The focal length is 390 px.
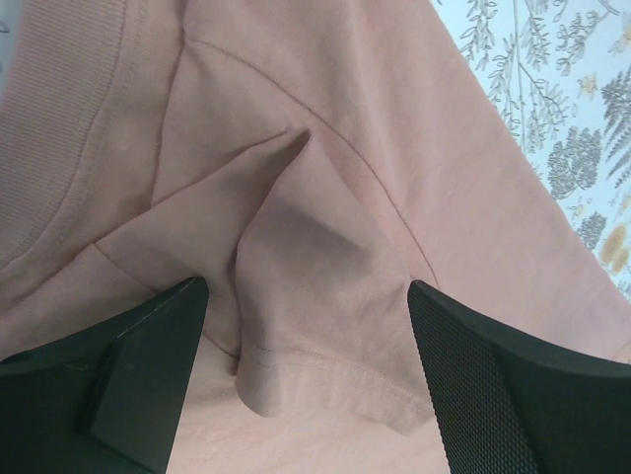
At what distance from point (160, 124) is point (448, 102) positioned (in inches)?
5.26

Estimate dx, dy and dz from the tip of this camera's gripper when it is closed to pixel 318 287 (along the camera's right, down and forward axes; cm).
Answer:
(0.6, 0.3, 2.0)

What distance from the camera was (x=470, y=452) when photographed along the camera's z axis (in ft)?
0.297

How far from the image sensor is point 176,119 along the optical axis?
12.8cm

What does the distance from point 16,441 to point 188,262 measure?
8.9 cm

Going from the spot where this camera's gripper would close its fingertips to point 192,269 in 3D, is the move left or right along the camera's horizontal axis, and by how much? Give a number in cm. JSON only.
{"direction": "left", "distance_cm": 4.2}

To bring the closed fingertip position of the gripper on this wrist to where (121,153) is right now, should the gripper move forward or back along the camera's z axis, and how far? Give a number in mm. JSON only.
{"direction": "back", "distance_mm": 25}

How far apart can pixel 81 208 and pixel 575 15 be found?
261 millimetres

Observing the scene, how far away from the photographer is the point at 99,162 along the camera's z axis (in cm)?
12.1

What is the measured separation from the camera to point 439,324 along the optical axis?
113mm

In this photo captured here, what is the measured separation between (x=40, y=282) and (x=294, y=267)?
0.291 ft

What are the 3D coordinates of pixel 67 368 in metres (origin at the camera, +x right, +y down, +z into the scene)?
(-0.042, 0.022, 0.066)

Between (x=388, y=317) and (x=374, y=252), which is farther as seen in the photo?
(x=388, y=317)

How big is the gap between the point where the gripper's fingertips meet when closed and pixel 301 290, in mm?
16

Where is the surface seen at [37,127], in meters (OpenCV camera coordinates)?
(-0.078, -0.033, 0.111)

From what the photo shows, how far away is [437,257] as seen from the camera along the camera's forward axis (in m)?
0.226

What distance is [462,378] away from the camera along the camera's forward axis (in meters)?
0.096

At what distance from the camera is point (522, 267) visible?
0.921 feet

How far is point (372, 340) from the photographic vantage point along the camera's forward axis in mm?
196

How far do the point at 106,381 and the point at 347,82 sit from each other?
5.22 inches

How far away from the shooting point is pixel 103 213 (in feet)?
0.419

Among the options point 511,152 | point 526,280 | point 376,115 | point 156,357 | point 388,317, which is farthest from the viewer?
point 526,280

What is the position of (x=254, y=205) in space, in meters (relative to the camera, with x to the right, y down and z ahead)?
(-0.020, -0.013, 0.147)

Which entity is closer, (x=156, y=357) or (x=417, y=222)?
(x=156, y=357)

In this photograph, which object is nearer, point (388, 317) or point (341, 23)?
point (341, 23)

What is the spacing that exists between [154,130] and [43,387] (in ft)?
0.292

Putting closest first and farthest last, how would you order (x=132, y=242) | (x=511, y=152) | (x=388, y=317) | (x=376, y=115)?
(x=132, y=242)
(x=376, y=115)
(x=388, y=317)
(x=511, y=152)
